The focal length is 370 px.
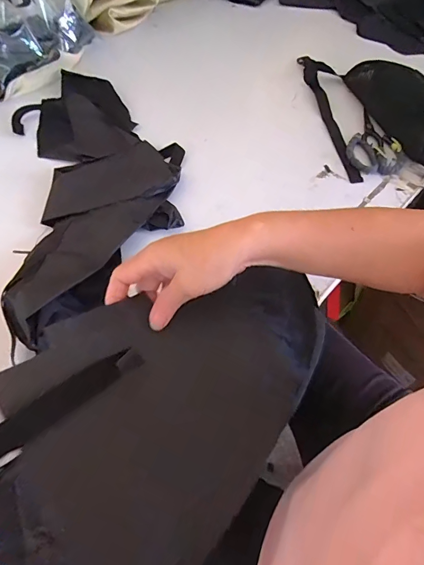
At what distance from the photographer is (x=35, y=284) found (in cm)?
50.4

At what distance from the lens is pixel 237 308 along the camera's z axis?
1.557 feet

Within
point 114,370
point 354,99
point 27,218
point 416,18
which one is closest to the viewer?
point 114,370

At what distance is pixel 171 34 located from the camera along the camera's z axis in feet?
2.806

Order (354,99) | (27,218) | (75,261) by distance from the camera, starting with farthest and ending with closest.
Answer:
(354,99), (27,218), (75,261)

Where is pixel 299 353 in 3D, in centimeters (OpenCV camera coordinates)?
(11.2, 8.5, 46.0)

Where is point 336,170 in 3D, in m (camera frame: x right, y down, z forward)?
(0.228, -0.207, 0.628)

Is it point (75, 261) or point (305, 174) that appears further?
point (305, 174)

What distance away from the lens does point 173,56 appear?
87.8cm

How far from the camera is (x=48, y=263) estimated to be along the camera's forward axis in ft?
1.731

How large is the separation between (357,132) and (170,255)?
520 mm

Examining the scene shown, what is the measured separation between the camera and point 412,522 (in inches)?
8.64

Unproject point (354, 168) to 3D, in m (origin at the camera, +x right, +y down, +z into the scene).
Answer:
(0.260, -0.210, 0.623)

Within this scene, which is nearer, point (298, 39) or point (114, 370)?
point (114, 370)

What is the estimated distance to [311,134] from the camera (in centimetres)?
66.9

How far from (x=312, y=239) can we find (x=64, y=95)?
0.654 m

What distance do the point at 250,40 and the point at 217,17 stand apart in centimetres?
9.7

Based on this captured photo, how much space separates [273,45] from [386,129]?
40.9 cm

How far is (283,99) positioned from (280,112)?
3.3 centimetres

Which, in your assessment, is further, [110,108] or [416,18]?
[416,18]

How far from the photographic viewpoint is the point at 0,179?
2.183 feet

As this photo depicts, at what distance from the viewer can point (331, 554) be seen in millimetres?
269

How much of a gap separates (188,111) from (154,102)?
8.6 cm
